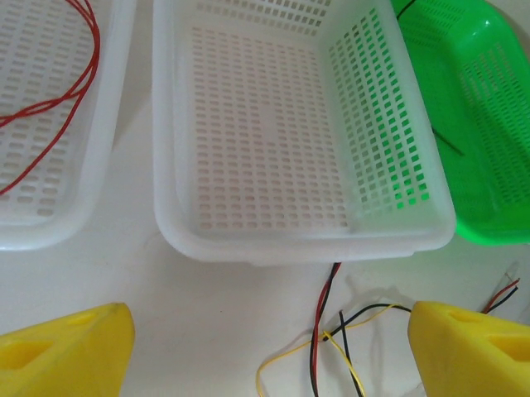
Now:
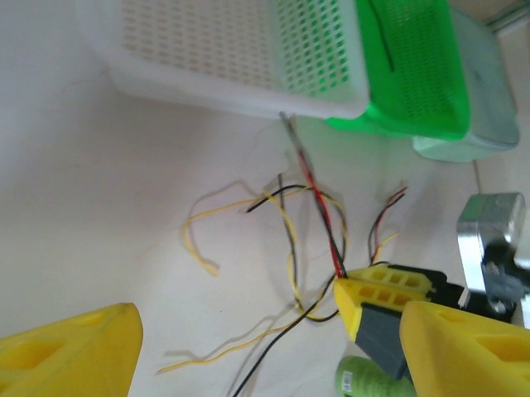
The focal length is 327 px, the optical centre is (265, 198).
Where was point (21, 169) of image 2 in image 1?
hidden
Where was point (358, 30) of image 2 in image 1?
[434, 142]
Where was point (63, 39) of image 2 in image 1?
[147, 194]
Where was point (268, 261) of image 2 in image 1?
out of view
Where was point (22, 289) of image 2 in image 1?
out of view
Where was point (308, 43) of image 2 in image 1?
[379, 155]
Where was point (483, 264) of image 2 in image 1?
out of view
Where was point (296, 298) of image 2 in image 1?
out of view
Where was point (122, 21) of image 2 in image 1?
[197, 166]
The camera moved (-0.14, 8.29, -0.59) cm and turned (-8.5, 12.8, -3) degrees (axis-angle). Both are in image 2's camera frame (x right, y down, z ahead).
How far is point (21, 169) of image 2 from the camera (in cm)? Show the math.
Same point in image 1: hidden, so can't triangulate
Estimated depth ≈ 24.4 cm
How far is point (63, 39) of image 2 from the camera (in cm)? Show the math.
Same point in image 1: (147, 194)
Lens distortion: small
With the camera's turn undone = (147, 194) rotated by (8.5, -12.8, 3) degrees = (55, 132)
Parallax in y = 132 - 39 = 93 px
Pixels from centre = 132 - 198 = -66 px
Depth = (focal length * move down - pixels from centre * move ahead) / parallax = (327 * 8.29 - (-66) * (-0.59)) / 93 = (2710.83 - 38.94) / 93 = 2671.89 / 93 = 28.7 cm
